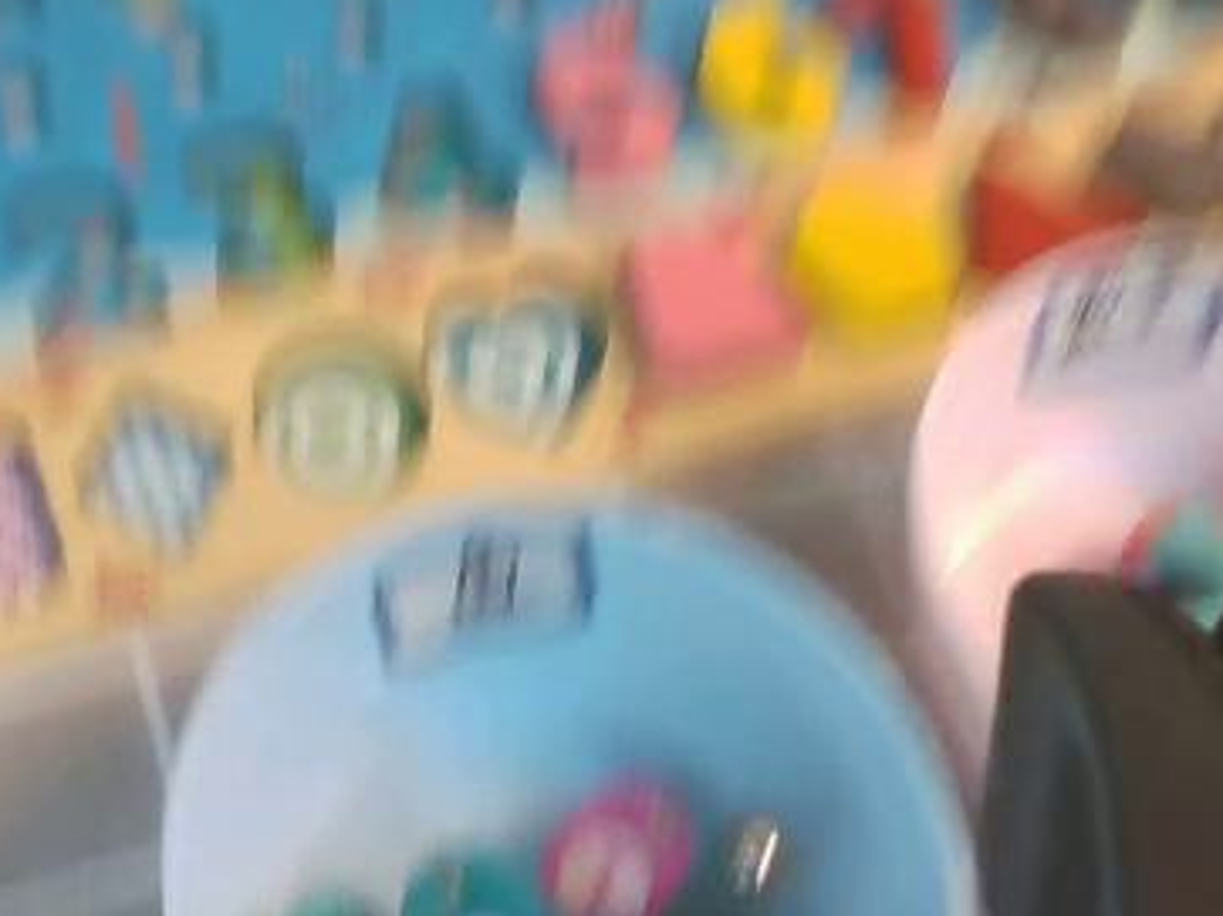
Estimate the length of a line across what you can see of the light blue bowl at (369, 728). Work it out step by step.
Actual size ≈ 12.3 cm
Edge pixels: (173, 789), (947, 789)
Apparent size = 947 - 173 = 774 px
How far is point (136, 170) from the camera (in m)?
0.472
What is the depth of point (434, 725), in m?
0.372
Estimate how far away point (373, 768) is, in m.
0.370
